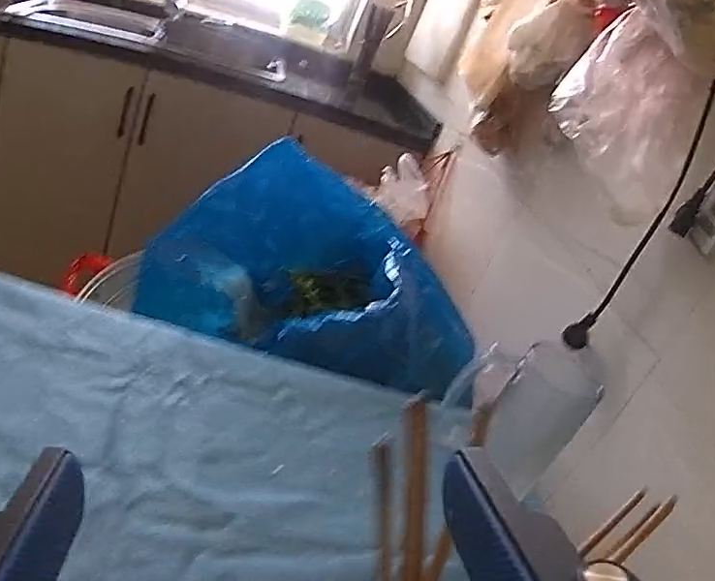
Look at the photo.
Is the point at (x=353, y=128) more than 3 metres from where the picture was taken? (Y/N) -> N.
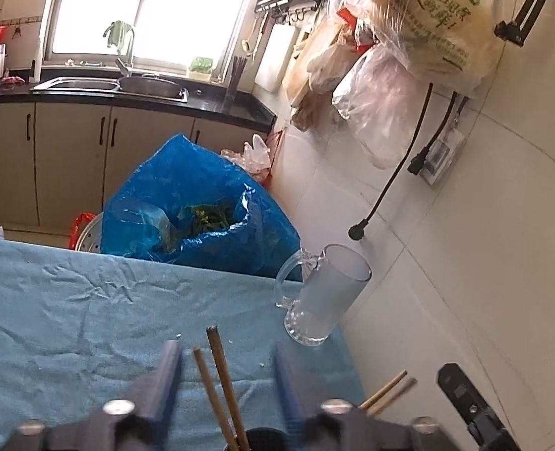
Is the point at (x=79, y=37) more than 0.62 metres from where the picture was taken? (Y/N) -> Y.
